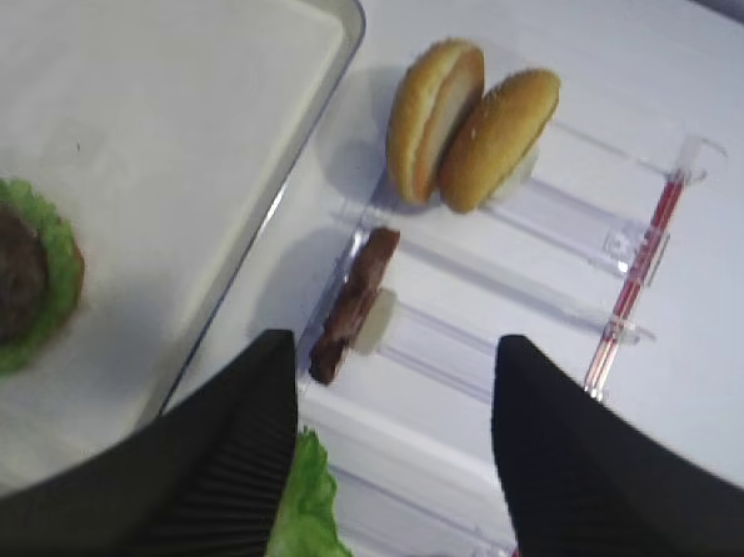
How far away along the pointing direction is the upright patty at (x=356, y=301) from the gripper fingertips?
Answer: Approx. 14.8 centimeters.
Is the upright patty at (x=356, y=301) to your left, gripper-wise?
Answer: Yes.
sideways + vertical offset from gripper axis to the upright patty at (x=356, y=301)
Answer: Left 2.0 centimeters, down 6.3 centimeters.
